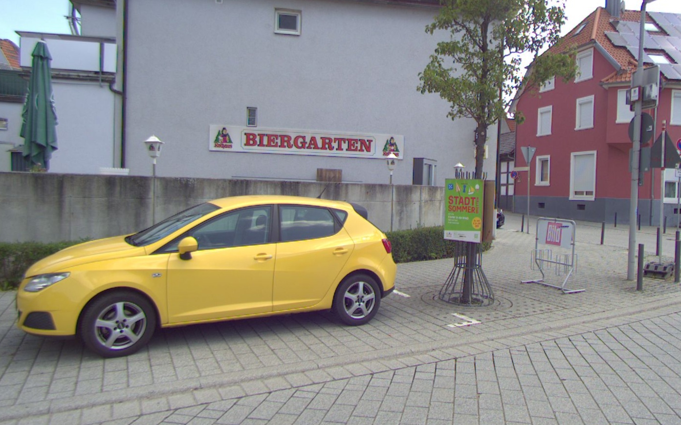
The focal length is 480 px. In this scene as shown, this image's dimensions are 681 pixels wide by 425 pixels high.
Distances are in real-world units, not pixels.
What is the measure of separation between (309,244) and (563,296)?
4166mm

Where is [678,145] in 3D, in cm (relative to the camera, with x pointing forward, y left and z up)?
(2116, -1580, 301)

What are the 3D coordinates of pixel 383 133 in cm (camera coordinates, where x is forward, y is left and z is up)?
(1534, -138, 243)

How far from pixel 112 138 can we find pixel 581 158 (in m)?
25.3

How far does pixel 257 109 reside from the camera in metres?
15.0

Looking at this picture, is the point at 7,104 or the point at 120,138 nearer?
the point at 120,138

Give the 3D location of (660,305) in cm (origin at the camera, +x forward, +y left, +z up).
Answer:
(670, -468, -131)

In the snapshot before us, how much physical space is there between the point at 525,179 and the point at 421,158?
23.0 m

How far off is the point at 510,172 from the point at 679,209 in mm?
11452

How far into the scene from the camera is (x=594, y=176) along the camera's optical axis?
27.0 m

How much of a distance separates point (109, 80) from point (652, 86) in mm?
13901

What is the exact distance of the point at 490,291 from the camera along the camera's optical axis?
7.25 m

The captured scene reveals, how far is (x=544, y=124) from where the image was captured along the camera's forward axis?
31.4m

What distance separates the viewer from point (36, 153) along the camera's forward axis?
1020cm

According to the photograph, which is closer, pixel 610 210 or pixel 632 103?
pixel 632 103

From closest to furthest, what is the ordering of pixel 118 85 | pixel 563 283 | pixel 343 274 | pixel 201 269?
pixel 201 269, pixel 343 274, pixel 563 283, pixel 118 85

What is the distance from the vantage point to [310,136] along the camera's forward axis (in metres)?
15.2

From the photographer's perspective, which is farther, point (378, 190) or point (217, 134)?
point (217, 134)

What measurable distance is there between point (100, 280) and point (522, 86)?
565 cm

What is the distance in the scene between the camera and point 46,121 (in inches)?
402

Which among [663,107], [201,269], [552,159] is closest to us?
[201,269]

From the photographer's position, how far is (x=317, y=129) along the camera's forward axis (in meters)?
15.2

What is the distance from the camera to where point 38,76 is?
10.1m
